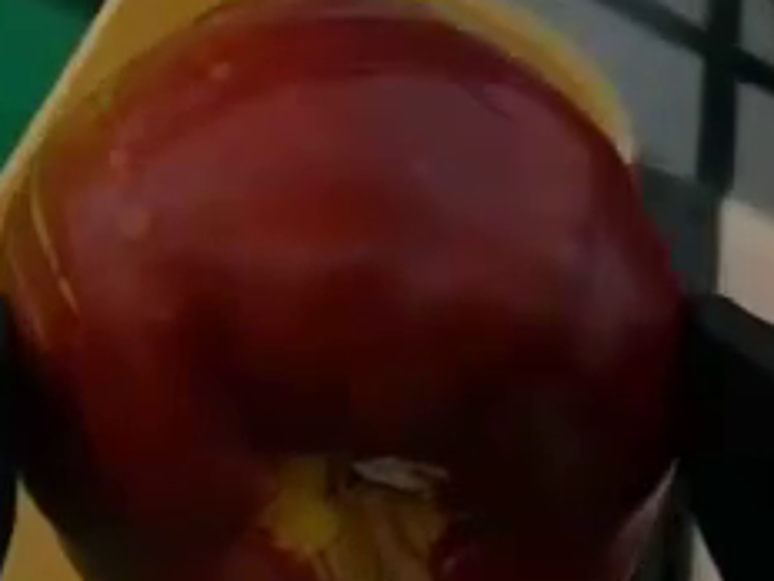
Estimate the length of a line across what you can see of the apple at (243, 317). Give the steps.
Real size ~ 6.7 cm
Edge pixels: (6, 230), (669, 475)
Size in the image = sqrt((669 - 6)**2 + (475 - 230)**2) = 707 px
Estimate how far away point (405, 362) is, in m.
0.090
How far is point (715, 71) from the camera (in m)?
1.706
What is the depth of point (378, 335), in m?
0.090
